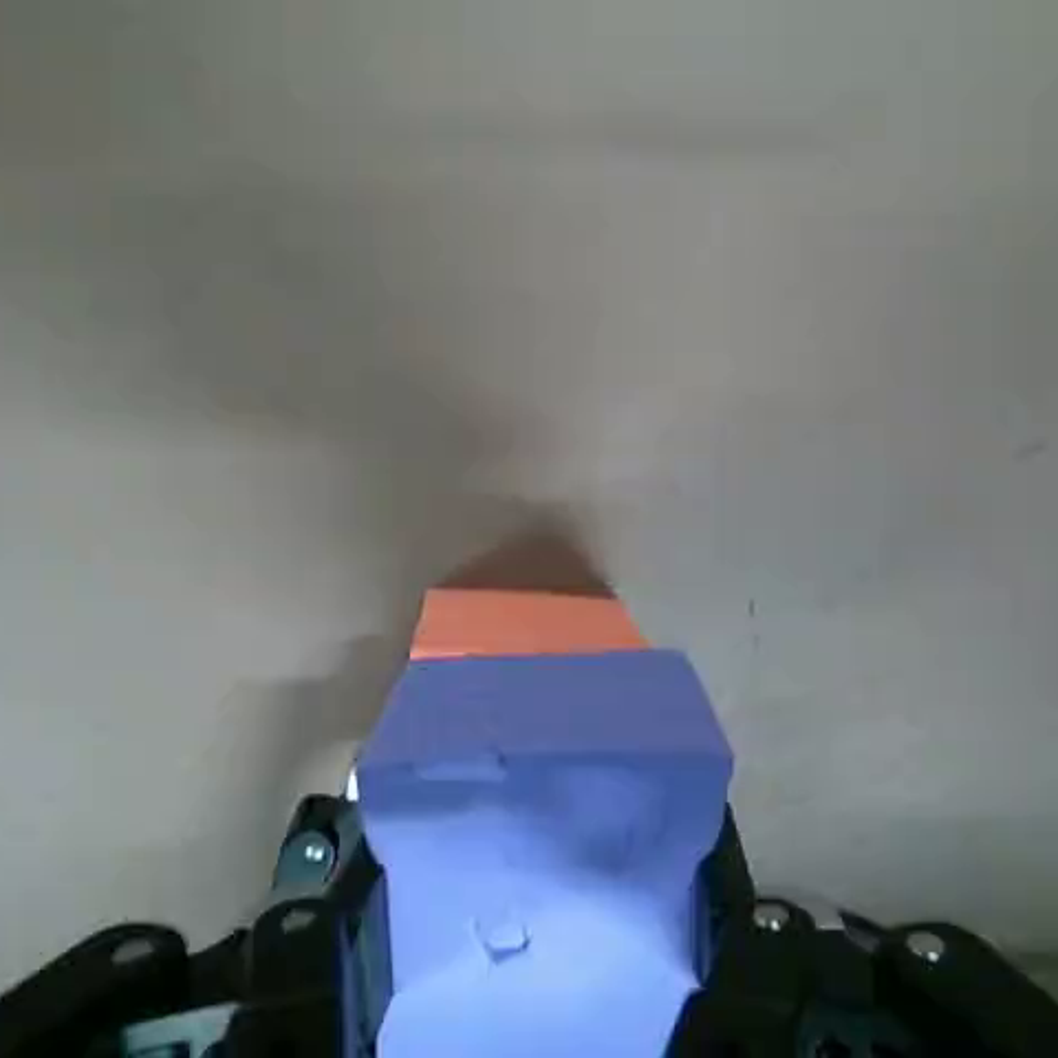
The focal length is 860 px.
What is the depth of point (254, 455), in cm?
24.7
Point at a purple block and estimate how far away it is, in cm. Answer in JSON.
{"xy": [541, 838], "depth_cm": 13.0}
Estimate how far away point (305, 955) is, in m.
0.10
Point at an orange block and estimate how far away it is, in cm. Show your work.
Location: (521, 624)
Opposite edges: (416, 624), (630, 617)
Apparent size = sqrt((630 - 416)^2 + (624 - 617)^2) = 214 px
True size ≈ 6.2 cm
Distance = focal length * true size / apparent size = 860 * 6.2 / 214 = 24.9 cm
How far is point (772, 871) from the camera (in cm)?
29.2
